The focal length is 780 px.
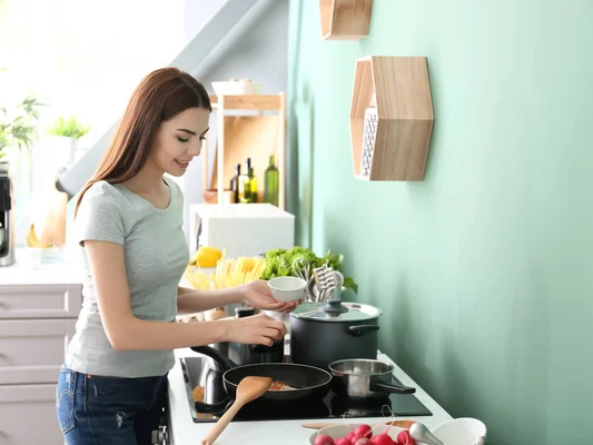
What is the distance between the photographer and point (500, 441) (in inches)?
59.3

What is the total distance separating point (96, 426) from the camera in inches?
67.0

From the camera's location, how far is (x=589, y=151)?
1.17m

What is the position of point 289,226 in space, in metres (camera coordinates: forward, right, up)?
(3.12, -0.03, -0.02)

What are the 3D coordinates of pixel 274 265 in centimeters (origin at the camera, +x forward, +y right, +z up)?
(247, -7, -14)

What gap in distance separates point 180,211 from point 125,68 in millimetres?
2933

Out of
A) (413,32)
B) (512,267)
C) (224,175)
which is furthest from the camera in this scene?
(224,175)

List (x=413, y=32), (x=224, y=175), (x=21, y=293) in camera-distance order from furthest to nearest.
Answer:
(x=224, y=175) > (x=21, y=293) > (x=413, y=32)

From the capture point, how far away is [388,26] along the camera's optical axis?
2254 mm

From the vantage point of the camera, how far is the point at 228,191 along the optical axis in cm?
368

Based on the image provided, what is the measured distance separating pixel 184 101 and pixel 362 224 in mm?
1024

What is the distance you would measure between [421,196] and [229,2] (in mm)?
2260

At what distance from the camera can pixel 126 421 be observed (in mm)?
1742

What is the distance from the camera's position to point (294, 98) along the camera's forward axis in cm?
389

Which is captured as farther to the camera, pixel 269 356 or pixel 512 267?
pixel 269 356

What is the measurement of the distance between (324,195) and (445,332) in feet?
4.69

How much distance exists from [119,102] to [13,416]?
1.95m

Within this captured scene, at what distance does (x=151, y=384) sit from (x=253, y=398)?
341 millimetres

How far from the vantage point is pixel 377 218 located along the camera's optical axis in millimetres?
2365

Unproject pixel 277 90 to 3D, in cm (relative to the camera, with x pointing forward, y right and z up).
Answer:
(415, -10, 70)

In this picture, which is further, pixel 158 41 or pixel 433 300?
pixel 158 41

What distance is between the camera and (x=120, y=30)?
14.9 feet

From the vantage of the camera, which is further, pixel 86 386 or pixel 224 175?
pixel 224 175
